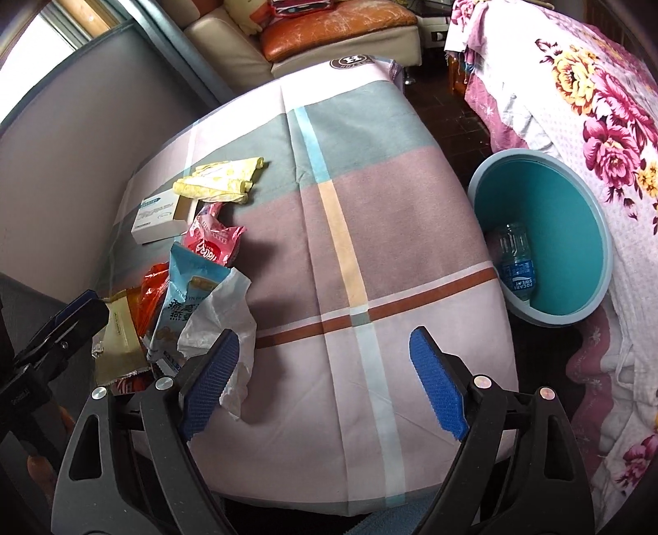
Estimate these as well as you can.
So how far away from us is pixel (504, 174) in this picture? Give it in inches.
I'd say 10.8 in.
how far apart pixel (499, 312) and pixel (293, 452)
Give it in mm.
They're about 204 mm apart.
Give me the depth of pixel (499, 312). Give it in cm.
It's 16.1 cm away.
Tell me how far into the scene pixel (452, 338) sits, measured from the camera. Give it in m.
About 0.167 m.
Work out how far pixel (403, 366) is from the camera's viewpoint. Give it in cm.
Depth: 17.3 cm.
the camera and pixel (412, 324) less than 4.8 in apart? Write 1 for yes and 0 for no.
0
